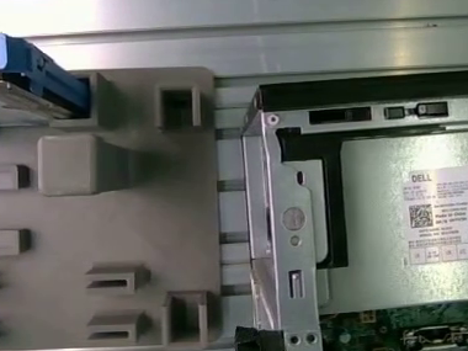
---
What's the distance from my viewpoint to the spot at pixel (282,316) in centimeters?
20.1 cm from the camera.
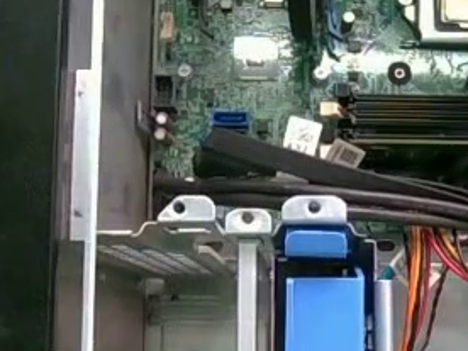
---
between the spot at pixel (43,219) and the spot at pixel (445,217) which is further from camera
It's the spot at pixel (445,217).
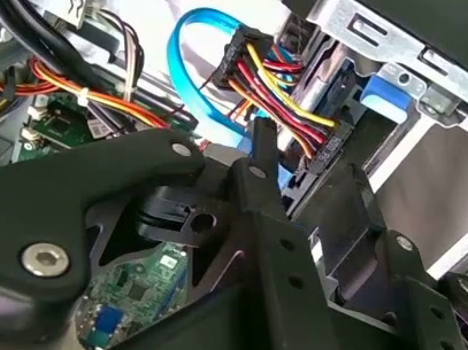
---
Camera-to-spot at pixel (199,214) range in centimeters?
Depth: 11.1 cm.
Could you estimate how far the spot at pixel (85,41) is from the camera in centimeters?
I'd say 32.1 cm.
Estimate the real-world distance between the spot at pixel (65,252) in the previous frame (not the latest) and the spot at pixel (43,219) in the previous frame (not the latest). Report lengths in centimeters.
Around 0.9 cm, point to point.
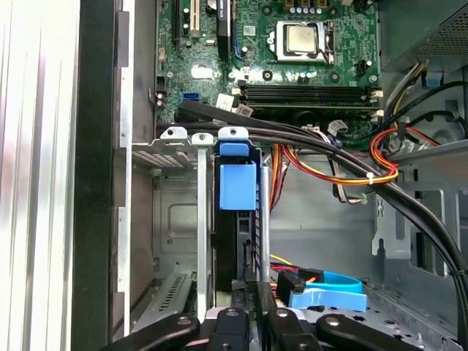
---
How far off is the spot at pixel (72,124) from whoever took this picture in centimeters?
Approximately 32.2 cm.
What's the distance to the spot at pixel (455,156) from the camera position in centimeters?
Looks like 21.4 cm.
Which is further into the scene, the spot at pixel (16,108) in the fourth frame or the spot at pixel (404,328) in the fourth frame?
The spot at pixel (16,108) in the fourth frame sits farther back.
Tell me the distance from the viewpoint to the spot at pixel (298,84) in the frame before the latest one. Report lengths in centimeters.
The camera is 21.5 cm from the spot at pixel (298,84) in the frame before the latest one.
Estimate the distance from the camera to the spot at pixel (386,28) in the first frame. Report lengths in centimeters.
Around 37.7 cm.
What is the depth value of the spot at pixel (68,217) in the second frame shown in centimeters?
Roughly 17.7 cm from the viewpoint.
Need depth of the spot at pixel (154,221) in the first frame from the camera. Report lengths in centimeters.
Looks like 36.5 cm.
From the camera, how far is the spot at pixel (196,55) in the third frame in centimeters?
32.1 cm from the camera.
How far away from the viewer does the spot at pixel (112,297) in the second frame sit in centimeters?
About 27.5 cm.
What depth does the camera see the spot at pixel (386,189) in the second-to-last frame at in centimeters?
That's 30.9 cm.
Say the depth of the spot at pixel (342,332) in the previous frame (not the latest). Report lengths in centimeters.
Maybe 8.5 cm.
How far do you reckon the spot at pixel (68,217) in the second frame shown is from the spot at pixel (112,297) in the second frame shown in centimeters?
I get 10.5 cm.
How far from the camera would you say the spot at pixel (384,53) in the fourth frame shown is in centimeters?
Approximately 32.2 cm.
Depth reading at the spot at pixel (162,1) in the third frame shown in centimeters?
The camera is 30.6 cm from the spot at pixel (162,1) in the third frame shown.
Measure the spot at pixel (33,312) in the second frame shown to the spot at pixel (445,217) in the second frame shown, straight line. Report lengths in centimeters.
It comes to 15.6 cm.
